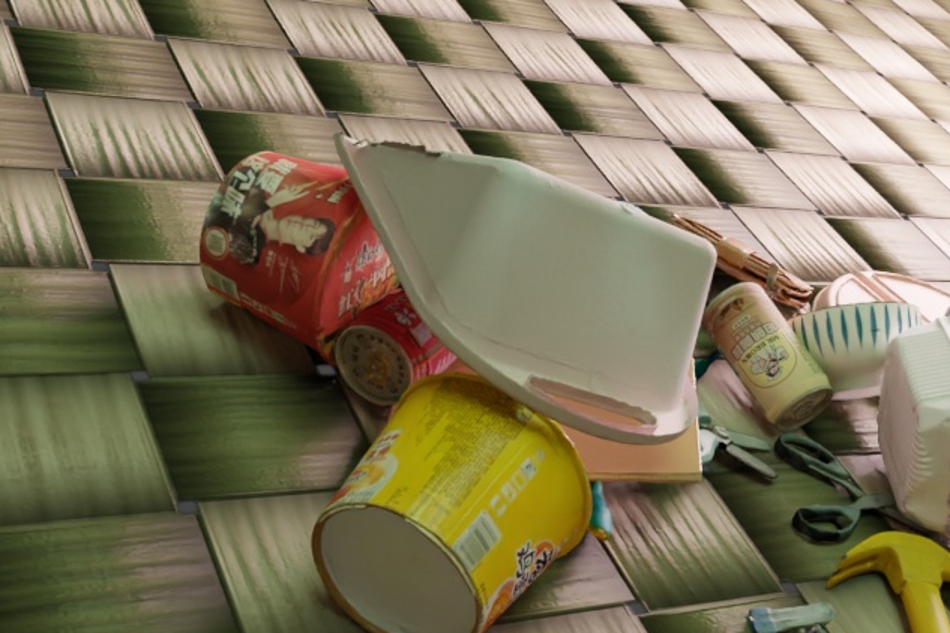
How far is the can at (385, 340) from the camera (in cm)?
94.8
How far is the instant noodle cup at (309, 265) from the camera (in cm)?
95.6
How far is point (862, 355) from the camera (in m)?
1.114
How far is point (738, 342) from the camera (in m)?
1.167
